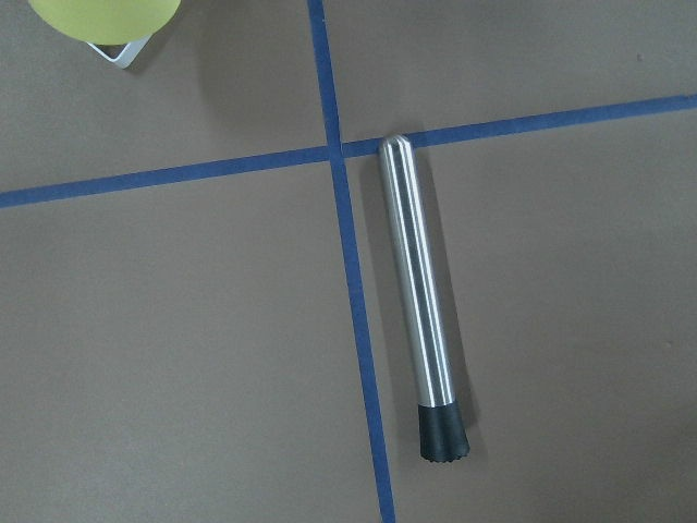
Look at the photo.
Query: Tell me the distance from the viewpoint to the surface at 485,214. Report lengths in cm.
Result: about 34.0cm
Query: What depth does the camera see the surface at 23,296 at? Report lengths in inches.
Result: about 13.4in
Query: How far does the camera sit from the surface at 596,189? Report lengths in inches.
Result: about 13.3in
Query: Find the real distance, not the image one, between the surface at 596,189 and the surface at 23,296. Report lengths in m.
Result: about 0.392m
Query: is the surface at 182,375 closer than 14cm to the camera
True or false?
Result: false
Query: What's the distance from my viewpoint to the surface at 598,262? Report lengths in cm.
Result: about 34.2cm
